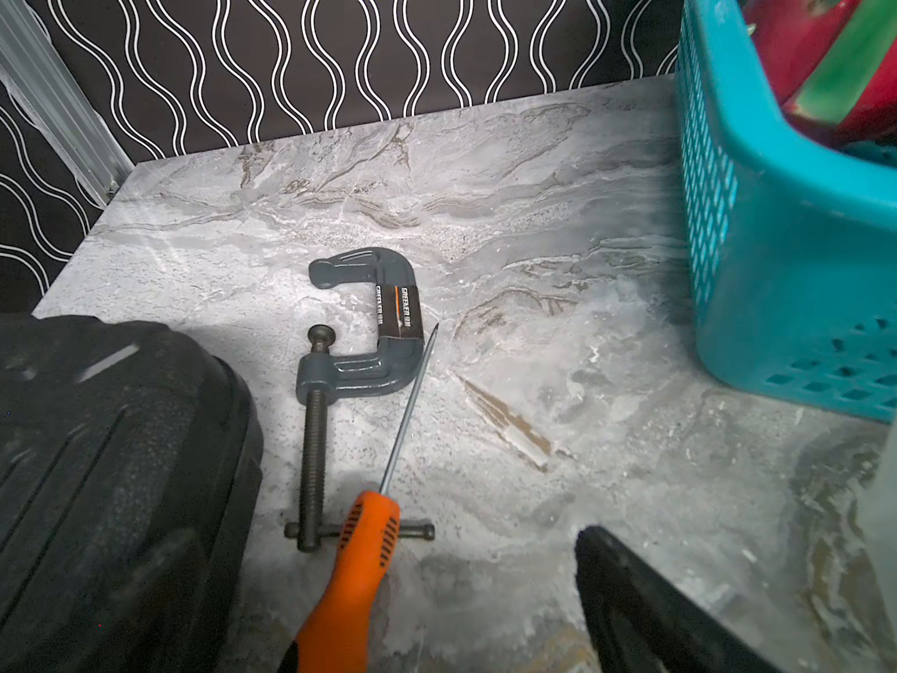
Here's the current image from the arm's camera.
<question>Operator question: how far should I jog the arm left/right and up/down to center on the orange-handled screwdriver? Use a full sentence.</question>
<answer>The horizontal and vertical correction to target the orange-handled screwdriver is 0.018 m left and 0.036 m down.</answer>
